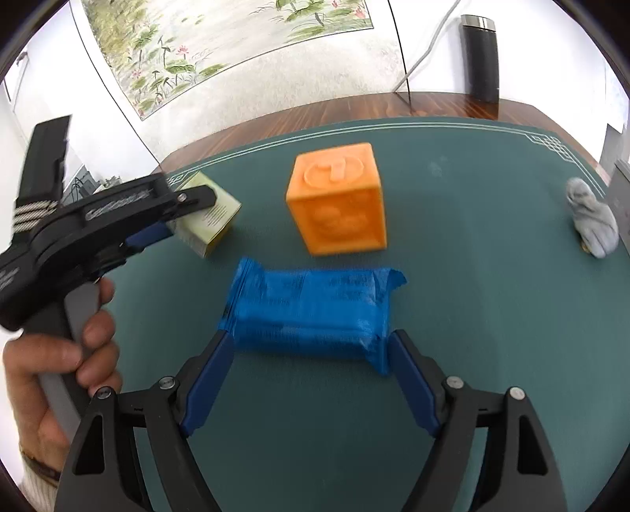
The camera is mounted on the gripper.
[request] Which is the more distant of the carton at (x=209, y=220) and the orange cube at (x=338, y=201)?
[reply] carton
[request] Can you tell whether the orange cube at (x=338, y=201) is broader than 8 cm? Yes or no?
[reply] no
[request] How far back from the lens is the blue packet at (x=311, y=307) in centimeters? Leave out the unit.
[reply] 12.2
